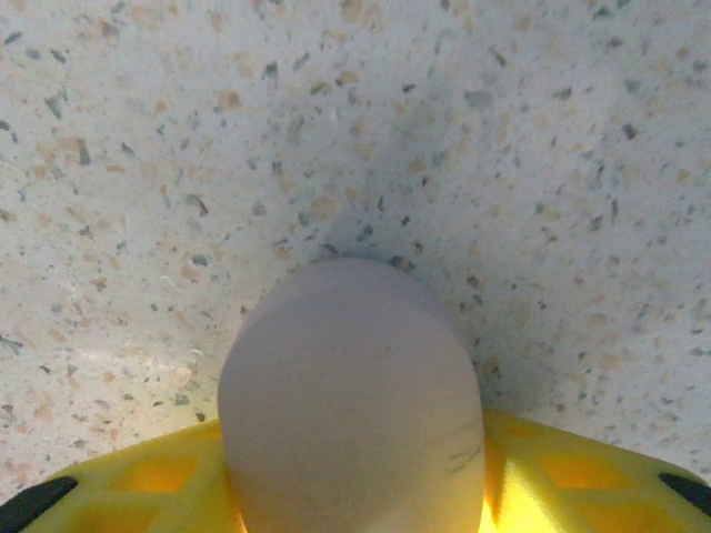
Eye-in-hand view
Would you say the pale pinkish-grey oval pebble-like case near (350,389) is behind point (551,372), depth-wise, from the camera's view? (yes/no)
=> No.
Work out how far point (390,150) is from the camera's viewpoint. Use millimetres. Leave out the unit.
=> 77
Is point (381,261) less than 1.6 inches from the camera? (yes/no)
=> No.
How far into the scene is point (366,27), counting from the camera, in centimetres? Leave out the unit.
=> 7.1
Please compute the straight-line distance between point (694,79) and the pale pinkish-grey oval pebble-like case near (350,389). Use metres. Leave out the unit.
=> 0.077
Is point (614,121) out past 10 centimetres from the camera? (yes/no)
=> No.
